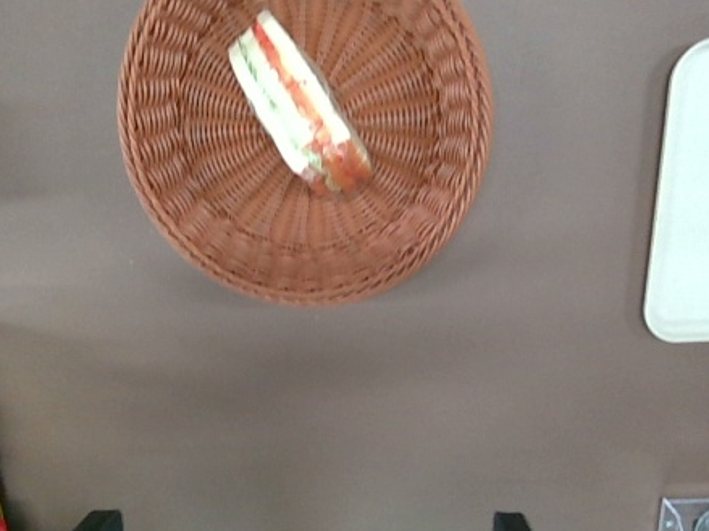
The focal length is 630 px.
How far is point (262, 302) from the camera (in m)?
0.59
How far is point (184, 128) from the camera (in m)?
0.53
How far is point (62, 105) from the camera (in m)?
0.54
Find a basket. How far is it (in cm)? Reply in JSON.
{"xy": [393, 42], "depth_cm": 51.4}
